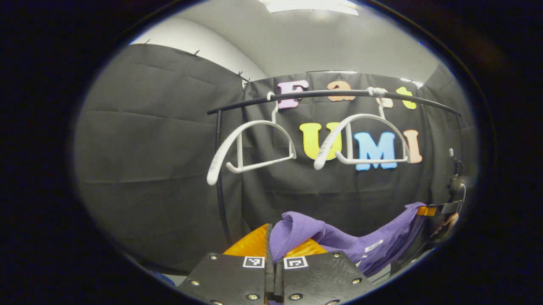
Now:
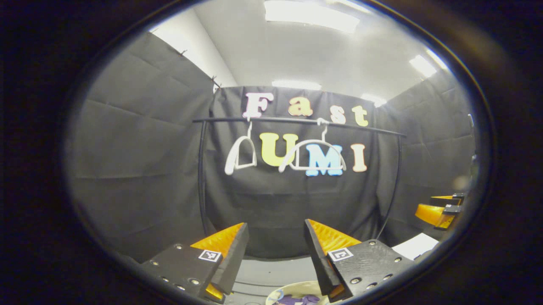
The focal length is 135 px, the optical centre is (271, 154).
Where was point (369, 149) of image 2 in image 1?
[422, 135]
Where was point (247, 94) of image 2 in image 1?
[279, 84]
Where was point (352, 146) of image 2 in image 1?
[404, 133]
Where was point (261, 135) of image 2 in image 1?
[301, 126]
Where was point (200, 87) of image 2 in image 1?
[226, 84]
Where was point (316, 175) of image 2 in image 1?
[368, 169]
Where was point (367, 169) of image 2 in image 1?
[422, 160]
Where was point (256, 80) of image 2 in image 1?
[287, 71]
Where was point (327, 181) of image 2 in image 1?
[380, 175]
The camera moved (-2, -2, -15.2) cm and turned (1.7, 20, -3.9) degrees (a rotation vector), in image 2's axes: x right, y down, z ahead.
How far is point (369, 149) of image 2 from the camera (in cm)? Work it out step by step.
Same point in image 1: (422, 135)
Lens distortion: too large to triangulate
Estimated depth ≈ 102.0 cm
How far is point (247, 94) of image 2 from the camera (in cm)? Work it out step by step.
Same point in image 1: (279, 84)
Lens distortion: too large to triangulate
Estimated depth ≈ 124.6 cm
